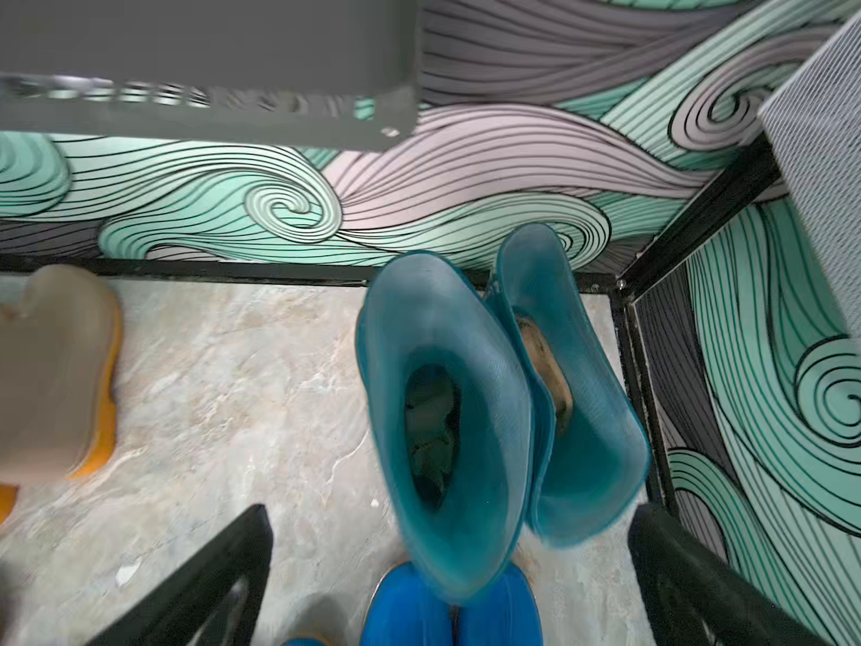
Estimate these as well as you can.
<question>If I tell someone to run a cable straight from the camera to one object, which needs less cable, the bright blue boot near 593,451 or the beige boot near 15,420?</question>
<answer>the bright blue boot</answer>
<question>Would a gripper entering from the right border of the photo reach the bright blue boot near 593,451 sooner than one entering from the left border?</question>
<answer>yes</answer>
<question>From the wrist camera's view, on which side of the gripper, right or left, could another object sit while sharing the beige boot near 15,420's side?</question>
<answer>left</answer>
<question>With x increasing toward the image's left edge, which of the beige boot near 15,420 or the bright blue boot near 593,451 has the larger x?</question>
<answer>the beige boot</answer>
